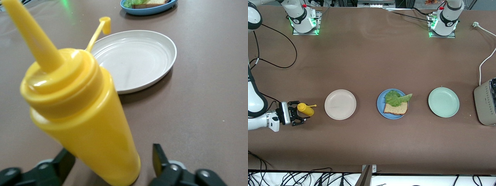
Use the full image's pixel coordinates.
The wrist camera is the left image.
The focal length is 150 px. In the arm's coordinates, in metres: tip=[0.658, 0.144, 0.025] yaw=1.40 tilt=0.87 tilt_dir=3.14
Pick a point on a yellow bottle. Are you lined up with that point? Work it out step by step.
Yellow bottle: pixel (83, 120)
Going straight down, the gripper lands at: (115, 148)
Offset right in the picture ≈ 0.010 m (as if seen from straight overhead; perspective puts the point's pixel left of the landing spot)
Offset up in the picture ≈ -0.027 m (as if seen from straight overhead; perspective puts the point's pixel above the landing spot)
Picture right, in the arm's axes = (cos(yaw), sin(yaw)) = (cos(1.40), sin(1.40)) = (0.170, 0.985)
Picture up, in the arm's axes = (-sin(yaw), cos(yaw)) = (-0.985, 0.170)
Move = offset right * picture right + offset up * picture up = 0.010 * (0.170, 0.985) + (-0.027) * (-0.985, 0.170) = (0.028, 0.005) m
Target = tip + move = (0.658, 0.144) + (0.028, 0.005) = (0.686, 0.149) m
Distance to move = sqrt(0.028^2 + 0.005^2) = 0.028 m
Lined up (within 0.02 m)? 0.028 >= 0.02, so no
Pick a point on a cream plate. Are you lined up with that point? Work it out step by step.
Cream plate: pixel (135, 59)
Going straight down, the gripper lands at: (115, 148)
Offset right in the picture ≈ 0.031 m
Offset up in the picture ≈ 0.193 m
Picture right, in the arm's axes = (cos(yaw), sin(yaw)) = (cos(1.40), sin(1.40)) = (0.170, 0.985)
Picture up, in the arm's axes = (-sin(yaw), cos(yaw)) = (-0.985, 0.170)
Move = offset right * picture right + offset up * picture up = 0.031 * (0.170, 0.985) + 0.193 * (-0.985, 0.170) = (-0.185, 0.063) m
Target = tip + move = (0.658, 0.144) + (-0.185, 0.063) = (0.473, 0.207) m
Distance to move = sqrt((-0.185)^2 + 0.063^2) = 0.195 m
Lined up (within 0.02 m)? 0.195 >= 0.02, so no
